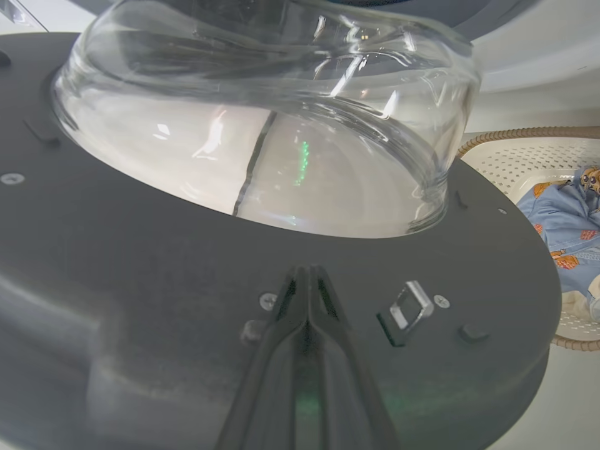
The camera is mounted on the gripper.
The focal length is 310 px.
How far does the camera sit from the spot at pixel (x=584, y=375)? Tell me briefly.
In camera coordinates, the spot at pixel (x=584, y=375) has a depth of 15.6 inches.
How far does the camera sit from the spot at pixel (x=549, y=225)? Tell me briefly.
In camera coordinates, the spot at pixel (x=549, y=225) has a depth of 15.0 inches.
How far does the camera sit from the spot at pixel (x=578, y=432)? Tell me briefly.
In camera coordinates, the spot at pixel (x=578, y=432) has a depth of 15.5 inches.
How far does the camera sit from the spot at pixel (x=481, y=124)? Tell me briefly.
In camera coordinates, the spot at pixel (x=481, y=124) has a depth of 16.5 inches.
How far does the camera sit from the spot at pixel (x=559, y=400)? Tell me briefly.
In camera coordinates, the spot at pixel (x=559, y=400) has a depth of 16.6 inches.
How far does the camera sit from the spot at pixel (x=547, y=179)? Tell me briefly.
In camera coordinates, the spot at pixel (x=547, y=179) has a depth of 17.1 inches.
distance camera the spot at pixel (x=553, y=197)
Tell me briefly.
From the lens, the spot at pixel (x=553, y=197) is about 15.2 inches away.
